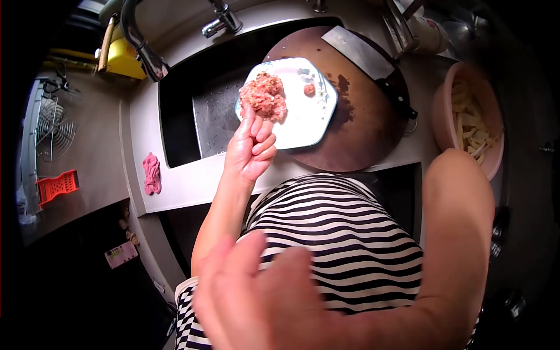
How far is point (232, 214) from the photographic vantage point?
0.281 meters

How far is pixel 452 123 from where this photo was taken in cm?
25.4

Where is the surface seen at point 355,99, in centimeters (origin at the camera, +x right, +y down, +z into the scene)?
(14.7, -18.7, 35.4)

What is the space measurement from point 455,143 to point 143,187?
92.9 cm

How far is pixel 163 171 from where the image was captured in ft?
1.549

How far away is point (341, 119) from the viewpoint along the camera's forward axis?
1.211ft

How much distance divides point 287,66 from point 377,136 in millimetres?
254

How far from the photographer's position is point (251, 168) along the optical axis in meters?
0.266

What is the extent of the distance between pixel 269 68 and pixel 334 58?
0.154 metres

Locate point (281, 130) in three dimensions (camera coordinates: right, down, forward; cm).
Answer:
(-2.0, -11.2, 37.2)

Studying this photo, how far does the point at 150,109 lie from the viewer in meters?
0.434

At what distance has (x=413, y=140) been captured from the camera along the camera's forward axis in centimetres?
38.4

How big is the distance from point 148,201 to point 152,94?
381 mm

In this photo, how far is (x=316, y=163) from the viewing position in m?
0.395

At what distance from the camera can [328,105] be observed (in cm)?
34.0

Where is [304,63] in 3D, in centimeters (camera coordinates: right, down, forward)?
(3.0, -25.3, 32.2)
